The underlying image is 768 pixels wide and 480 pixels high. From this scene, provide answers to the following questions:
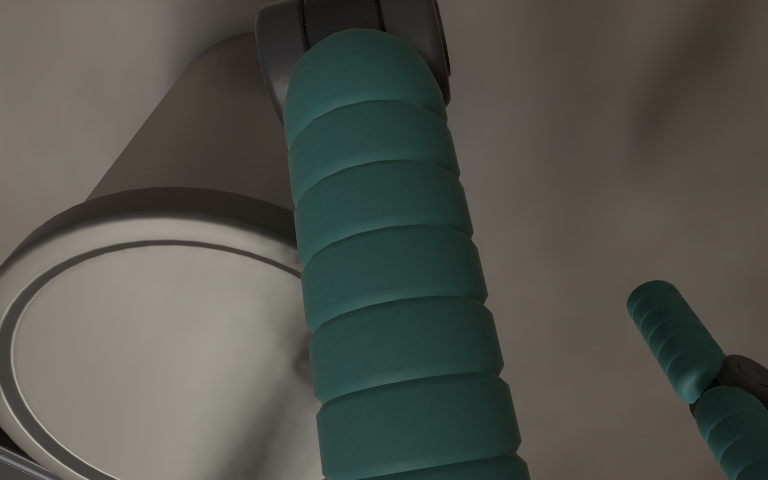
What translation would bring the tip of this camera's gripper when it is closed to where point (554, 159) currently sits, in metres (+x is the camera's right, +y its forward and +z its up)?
(0.048, 0.045, 0.031)

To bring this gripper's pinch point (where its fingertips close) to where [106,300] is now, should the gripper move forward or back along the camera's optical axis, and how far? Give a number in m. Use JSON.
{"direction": "back", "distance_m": 0.072}

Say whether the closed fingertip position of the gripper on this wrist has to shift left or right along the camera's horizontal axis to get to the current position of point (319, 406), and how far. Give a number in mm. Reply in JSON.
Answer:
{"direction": "left", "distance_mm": 27}

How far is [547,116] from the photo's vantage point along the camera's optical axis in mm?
211

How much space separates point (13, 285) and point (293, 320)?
0.046 m

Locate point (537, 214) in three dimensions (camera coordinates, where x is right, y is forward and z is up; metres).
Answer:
(0.060, 0.234, 0.010)

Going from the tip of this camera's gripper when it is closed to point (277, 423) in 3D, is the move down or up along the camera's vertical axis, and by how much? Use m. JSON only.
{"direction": "down", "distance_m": 0.036}

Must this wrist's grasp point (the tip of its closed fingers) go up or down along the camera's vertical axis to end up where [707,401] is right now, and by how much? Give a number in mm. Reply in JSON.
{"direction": "down", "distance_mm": 38}

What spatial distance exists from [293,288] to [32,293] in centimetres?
4.4

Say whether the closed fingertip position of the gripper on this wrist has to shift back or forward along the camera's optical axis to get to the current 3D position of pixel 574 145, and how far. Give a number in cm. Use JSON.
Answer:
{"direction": "forward", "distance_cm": 4.2}

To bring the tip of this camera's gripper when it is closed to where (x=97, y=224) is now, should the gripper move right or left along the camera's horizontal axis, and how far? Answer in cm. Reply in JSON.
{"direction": "left", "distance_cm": 5.9}

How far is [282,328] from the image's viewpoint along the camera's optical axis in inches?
4.24

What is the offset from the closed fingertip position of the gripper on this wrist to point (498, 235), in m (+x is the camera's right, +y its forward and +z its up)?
(0.031, 0.063, 0.003)

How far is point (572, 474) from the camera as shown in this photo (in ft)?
1.068

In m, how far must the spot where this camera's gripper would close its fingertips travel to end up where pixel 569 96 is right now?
0.079

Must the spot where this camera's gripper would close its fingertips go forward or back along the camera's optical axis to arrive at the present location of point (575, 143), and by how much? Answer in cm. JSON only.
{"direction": "forward", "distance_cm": 4.2}

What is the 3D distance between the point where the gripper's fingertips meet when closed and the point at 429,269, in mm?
130

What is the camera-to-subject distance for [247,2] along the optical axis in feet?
0.620

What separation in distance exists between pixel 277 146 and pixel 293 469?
0.230 feet

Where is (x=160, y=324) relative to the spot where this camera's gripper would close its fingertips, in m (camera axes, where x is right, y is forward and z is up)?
(-0.055, -0.069, -0.013)
